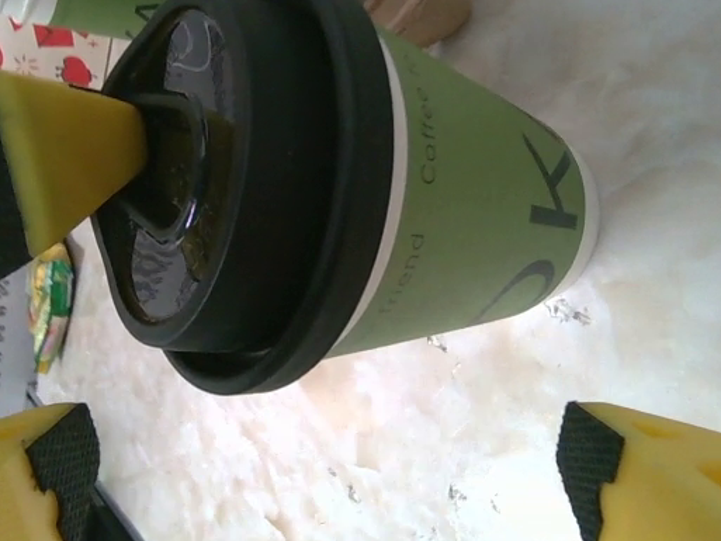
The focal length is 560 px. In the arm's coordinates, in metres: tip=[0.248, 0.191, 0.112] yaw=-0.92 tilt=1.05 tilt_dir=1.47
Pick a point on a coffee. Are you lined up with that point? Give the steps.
Coffee: at (467, 203)
Spot straight below the gripper: (613, 386)
Error right in the picture: about 0.014 m, ignoring height (the point only appears left of the landing spot because of the viewpoint)
Error up in the picture: about 0.040 m
Picture right, in the arm's axes = (cos(yaw), sin(yaw)) = (cos(-0.92), sin(-0.92)) = (0.606, -0.796)
Picture up, in the arm's axes = (-sin(yaw), cos(yaw)) = (0.796, 0.606)
Move = error right * picture right + error up * picture up = 0.014 * (0.606, -0.796) + 0.040 * (0.796, 0.606) = (0.040, 0.013) m
Target = tip + move = (0.248, 0.191) + (0.040, 0.013) = (0.288, 0.204) m
Distance to move = sqrt(0.040^2 + 0.013^2) = 0.042 m
Lined up (within 0.02 m)? 0.042 >= 0.02, so no
